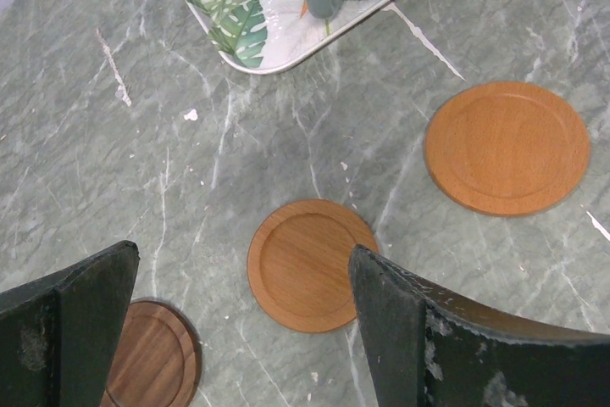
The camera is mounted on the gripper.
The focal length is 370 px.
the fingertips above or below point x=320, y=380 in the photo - Above.
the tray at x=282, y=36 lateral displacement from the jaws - Right: 2.6 centimeters.
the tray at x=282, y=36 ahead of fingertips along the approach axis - 21.5 centimeters.
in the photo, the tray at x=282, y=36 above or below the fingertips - Above.
